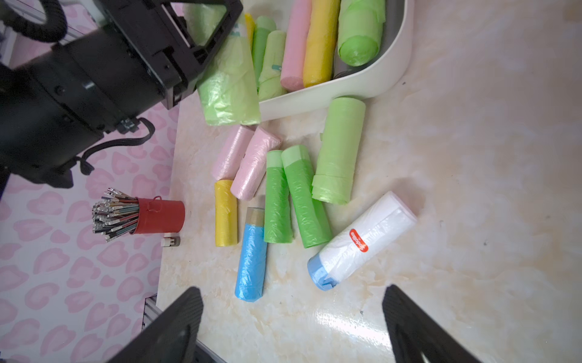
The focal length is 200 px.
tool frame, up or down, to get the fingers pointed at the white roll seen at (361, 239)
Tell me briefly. It's down.
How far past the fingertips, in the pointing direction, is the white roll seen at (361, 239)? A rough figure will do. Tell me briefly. Around 13cm to go.
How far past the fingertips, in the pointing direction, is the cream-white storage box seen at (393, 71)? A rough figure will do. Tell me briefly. Around 21cm to go.
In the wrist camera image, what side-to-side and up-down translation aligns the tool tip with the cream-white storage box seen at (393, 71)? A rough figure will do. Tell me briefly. 12cm right and 9cm up.
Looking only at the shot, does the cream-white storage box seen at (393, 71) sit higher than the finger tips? Yes.
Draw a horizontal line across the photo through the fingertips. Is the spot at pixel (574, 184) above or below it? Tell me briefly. In the photo, the spot at pixel (574, 184) is above the fingertips.
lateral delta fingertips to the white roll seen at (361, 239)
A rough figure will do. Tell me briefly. About 9cm right, I think.
